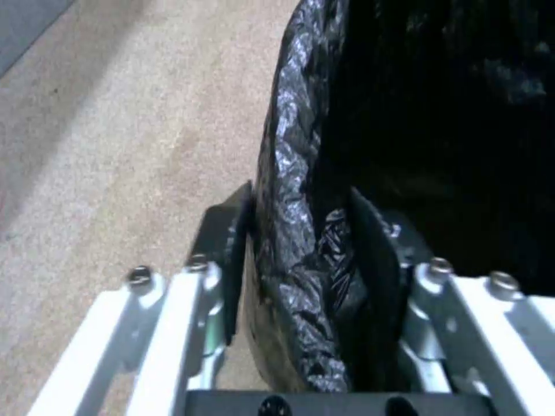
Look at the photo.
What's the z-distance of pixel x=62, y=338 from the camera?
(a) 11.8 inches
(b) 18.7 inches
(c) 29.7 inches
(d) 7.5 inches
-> a
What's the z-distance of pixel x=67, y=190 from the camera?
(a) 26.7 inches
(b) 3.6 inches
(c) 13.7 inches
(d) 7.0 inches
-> c
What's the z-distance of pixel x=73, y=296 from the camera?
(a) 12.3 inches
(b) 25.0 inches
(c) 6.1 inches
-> a
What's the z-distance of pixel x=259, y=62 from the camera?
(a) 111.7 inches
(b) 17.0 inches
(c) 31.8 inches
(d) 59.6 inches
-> b
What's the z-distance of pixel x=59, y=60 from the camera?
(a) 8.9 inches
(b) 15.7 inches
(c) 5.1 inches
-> b
